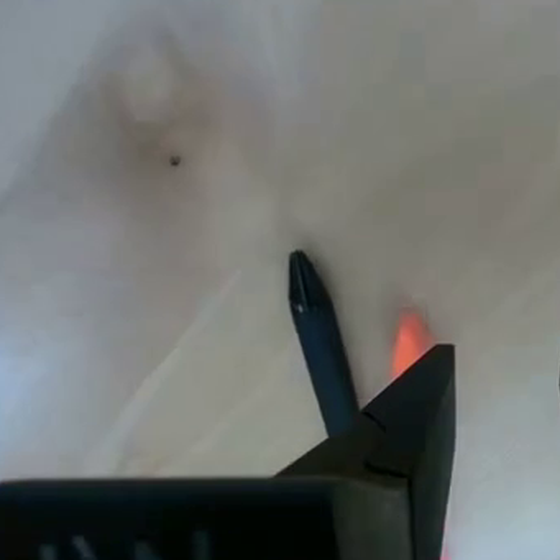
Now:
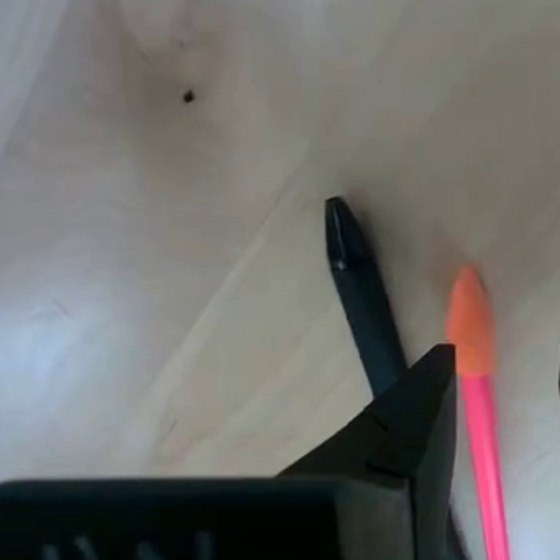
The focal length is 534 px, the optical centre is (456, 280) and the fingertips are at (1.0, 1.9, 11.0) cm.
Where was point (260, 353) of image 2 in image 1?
[221, 387]
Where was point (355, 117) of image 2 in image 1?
[318, 185]
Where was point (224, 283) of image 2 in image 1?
[192, 323]
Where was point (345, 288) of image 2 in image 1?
[304, 326]
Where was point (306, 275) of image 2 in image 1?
[267, 318]
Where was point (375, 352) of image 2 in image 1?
[327, 385]
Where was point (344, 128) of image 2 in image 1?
[308, 194]
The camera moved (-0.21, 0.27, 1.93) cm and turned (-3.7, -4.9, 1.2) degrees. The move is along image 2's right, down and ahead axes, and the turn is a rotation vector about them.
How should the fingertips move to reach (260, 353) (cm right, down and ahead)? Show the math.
Match in image 1: (221, 387)
Lens distortion: small
Without the rotation = (221, 387) rotated by (3.7, 4.9, -1.2) degrees = (278, 353)
Shift in x = 278 - 260 = 18 px
Pixels from centre = 278 - 456 = -178 px
Depth = (focal length * move right - pixels from centre * move ahead) / shift = (534 * (-0.21) - (-178) * 1.93) / 18 = (-112.14 - (-343.54)) / 18 = 231.4 / 18 = 12.9 cm
Right of the camera = (x - centre x) * depth / focal length = (260 - 456) * 12.9 / 534 = -4.7 cm
Down from the camera = (y - centre y) * depth / focal length = (353 - 280) * 12.9 / 534 = 1.8 cm
Offset = (right, down, depth) - fingertips = (-4.7, 1.8, 12.9) - (1.0, 1.9, 11.0) = (-5.7, -0.1, 1.9) cm
Between the fingers? no
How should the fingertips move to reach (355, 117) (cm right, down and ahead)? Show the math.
Match in image 1: (318, 185)
Lens distortion: small
Without the rotation = (318, 185) rotated by (3.7, 4.9, -1.2) degrees = (362, 153)
Shift in y = 153 - 117 = 36 px
Pixels from centre = 153 - 280 = -127 px
Depth = (focal length * move down - pixels from centre * move ahead) / shift = (534 * 0.27 - (-127) * 1.93) / 36 = (144.18 - (-245.11)) / 36 = 389.29 / 36 = 10.8 cm
Right of the camera = (x - centre x) * depth / focal length = (355 - 456) * 10.8 / 534 = -2.0 cm
Down from the camera = (y - centre y) * depth / focal length = (117 - 280) * 10.8 / 534 = -3.3 cm
Offset = (right, down, depth) - fingertips = (-2.0, -3.3, 10.8) - (1.0, 1.9, 11.0) = (-3.0, -5.2, -0.2) cm
Between the fingers? no
